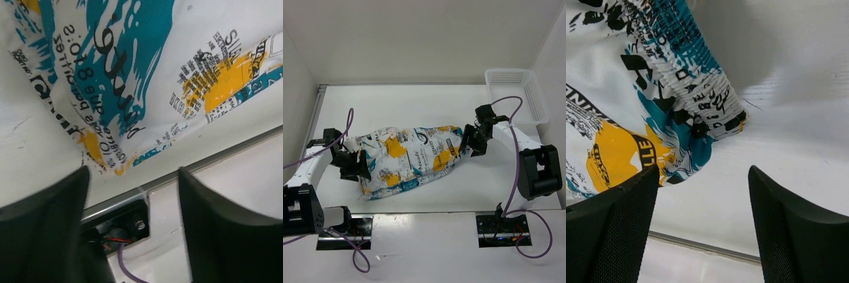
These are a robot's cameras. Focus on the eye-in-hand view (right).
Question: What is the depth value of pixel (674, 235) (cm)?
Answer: 38.3

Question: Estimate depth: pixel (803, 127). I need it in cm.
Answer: 16.9

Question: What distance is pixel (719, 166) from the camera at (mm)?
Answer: 230

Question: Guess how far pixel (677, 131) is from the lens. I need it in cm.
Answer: 13.9

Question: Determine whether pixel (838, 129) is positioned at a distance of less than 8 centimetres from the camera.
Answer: no

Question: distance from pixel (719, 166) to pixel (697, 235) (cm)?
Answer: 17.4

